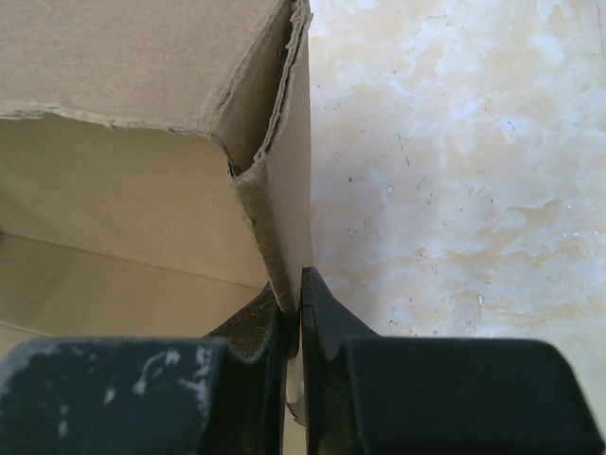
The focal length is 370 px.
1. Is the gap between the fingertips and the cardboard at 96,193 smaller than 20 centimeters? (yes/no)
Yes.
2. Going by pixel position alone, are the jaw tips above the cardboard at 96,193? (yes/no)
No.
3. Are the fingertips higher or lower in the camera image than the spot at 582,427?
Higher.
